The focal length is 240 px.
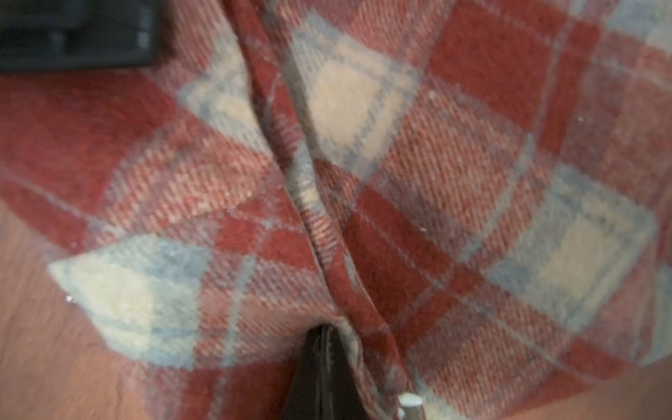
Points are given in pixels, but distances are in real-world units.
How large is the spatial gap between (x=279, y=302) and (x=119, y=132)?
0.066 metres

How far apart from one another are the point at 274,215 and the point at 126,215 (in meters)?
0.041

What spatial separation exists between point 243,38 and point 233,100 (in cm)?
1.9

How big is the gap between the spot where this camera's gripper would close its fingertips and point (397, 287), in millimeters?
35

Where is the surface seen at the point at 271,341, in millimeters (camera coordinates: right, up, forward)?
(-20, -44, 83)

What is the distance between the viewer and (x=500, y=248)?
0.308ft

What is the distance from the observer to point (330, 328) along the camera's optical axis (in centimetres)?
8.4

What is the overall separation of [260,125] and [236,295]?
0.053 m

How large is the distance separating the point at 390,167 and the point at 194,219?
6.8 centimetres

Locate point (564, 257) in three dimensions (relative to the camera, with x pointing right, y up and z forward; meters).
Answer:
(0.096, -0.019, 0.095)

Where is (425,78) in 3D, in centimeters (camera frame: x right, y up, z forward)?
(3.5, 4.3, 8.4)

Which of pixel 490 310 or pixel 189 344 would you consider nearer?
pixel 189 344

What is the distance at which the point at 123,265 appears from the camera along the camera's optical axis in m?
0.069

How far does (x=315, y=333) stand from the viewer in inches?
3.40

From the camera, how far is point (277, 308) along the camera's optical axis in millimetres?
82

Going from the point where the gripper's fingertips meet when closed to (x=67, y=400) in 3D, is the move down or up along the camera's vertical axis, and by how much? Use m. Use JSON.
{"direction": "down", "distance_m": 0.024}

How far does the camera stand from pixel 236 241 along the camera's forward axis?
0.077 meters

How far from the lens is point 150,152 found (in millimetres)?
65

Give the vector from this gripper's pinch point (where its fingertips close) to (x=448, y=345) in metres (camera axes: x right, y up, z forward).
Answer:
(0.051, -0.003, 0.004)

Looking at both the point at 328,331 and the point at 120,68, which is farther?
the point at 328,331

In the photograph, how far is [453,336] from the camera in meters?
0.099

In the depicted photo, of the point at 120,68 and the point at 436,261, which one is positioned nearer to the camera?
the point at 120,68

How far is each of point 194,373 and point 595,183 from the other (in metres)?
0.162

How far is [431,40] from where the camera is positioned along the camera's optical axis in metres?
0.083

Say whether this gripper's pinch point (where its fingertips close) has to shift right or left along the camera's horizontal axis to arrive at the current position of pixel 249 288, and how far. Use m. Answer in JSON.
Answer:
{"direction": "left", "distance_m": 0.027}
